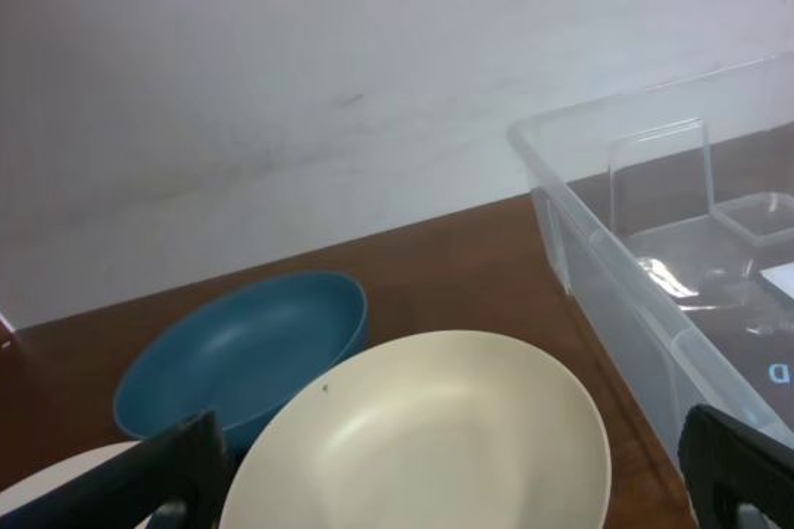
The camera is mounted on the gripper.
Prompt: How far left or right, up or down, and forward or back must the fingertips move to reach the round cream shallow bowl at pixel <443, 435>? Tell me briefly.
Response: Travel 10 mm to the left, 166 mm down and 162 mm forward.

